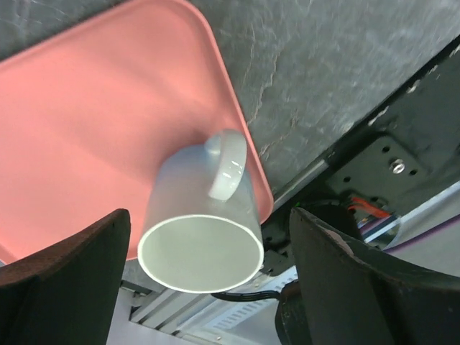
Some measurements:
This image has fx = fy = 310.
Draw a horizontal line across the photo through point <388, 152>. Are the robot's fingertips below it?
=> yes
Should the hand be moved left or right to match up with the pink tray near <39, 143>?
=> left
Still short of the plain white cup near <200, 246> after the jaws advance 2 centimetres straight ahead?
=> yes
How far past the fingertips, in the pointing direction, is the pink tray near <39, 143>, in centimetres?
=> 10.6 centimetres
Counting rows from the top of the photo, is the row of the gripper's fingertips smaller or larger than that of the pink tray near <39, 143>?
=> larger
